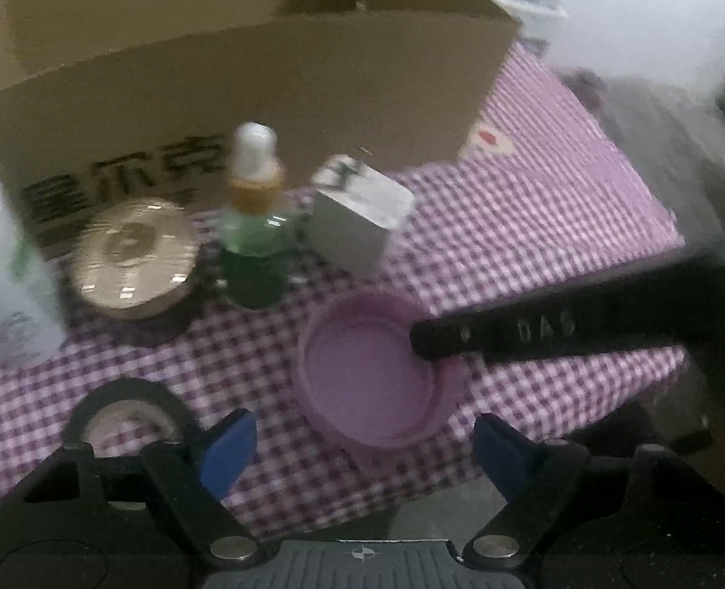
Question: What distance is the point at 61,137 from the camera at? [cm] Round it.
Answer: I'd say 14 cm.

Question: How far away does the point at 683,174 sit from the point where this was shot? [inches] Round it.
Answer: Close to 52 in.

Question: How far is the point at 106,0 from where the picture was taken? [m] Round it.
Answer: Estimated at 0.24 m.

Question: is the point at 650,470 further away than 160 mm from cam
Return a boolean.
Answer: False

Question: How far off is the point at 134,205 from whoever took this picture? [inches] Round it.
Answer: Looks like 7 in.

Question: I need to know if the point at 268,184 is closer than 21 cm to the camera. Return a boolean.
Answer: True

